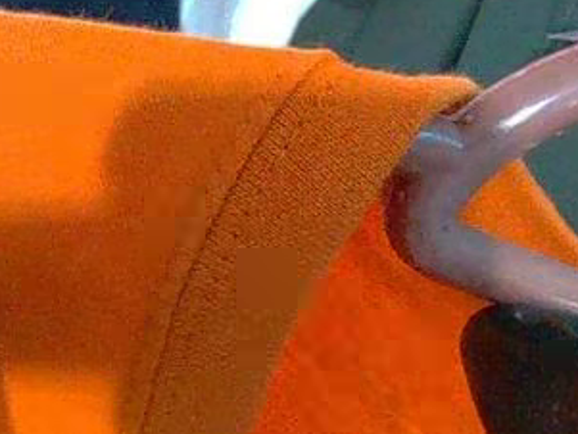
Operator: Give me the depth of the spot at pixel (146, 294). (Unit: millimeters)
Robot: 89
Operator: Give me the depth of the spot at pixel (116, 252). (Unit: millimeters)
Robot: 90
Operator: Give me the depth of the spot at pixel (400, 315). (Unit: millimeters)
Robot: 108
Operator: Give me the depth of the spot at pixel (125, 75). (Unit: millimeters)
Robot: 86
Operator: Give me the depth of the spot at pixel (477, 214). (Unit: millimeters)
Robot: 98
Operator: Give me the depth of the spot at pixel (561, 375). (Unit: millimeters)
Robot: 85
